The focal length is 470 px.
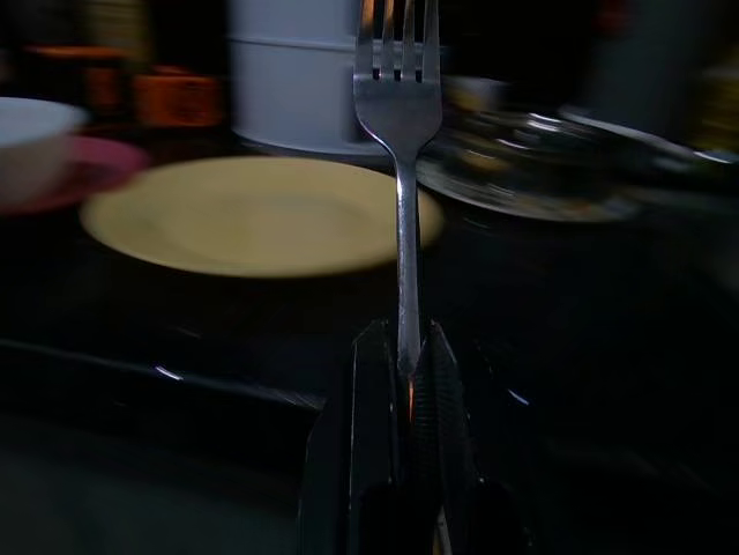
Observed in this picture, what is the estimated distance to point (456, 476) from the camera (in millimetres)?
66

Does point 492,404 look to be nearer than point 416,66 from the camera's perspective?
Yes

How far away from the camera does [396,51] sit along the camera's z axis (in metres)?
0.142

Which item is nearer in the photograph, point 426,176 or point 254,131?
point 426,176

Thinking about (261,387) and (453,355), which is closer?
(453,355)

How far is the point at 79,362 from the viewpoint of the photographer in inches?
7.44

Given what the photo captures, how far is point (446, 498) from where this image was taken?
6.6 cm

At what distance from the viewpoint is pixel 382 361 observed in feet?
0.280

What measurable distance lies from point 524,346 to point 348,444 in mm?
164

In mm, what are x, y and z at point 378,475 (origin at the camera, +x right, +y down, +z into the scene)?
(1, 29, 64)

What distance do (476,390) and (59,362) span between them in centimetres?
18.6

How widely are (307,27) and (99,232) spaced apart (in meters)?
0.297

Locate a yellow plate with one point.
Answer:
(248, 214)

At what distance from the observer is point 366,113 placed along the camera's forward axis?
13.5 centimetres

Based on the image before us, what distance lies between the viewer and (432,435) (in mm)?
76

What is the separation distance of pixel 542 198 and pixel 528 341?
0.197 meters

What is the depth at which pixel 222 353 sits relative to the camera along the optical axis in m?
0.195

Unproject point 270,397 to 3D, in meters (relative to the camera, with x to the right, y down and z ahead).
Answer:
(-0.038, 0.050, 0.178)
